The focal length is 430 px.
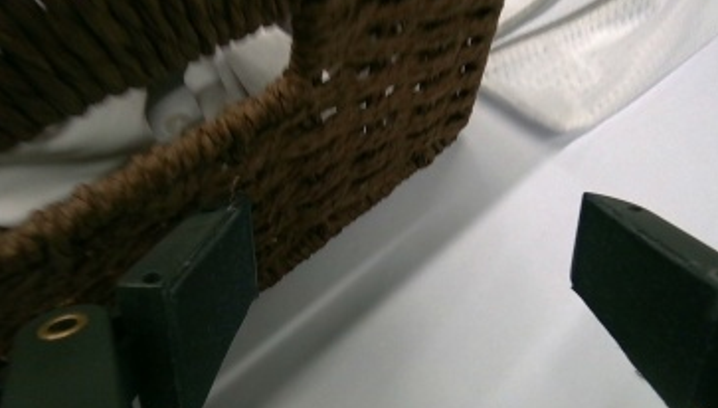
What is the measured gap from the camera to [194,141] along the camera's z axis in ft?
0.359

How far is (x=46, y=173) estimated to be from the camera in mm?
193

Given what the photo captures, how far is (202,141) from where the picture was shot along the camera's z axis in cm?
11.0

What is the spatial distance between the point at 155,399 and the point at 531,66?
22.0 cm

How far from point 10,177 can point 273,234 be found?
128 mm

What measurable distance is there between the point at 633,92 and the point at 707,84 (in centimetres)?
4.2

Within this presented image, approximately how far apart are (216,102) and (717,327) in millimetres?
211

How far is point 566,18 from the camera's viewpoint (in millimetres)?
237

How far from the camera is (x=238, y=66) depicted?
8.65 inches

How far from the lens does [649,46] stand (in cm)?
22.9

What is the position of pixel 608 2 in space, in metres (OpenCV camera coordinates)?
(0.147, -0.118, 0.245)

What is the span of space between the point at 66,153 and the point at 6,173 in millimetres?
24

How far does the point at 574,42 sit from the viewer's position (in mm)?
227

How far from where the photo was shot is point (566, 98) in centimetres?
21.3

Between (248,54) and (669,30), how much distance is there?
23.6 cm

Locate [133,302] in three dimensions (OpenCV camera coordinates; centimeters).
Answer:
(-3.3, 1.4, 6.4)

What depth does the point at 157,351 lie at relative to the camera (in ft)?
0.216

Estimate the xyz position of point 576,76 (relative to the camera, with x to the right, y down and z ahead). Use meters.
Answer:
(0.114, -0.067, 0.220)
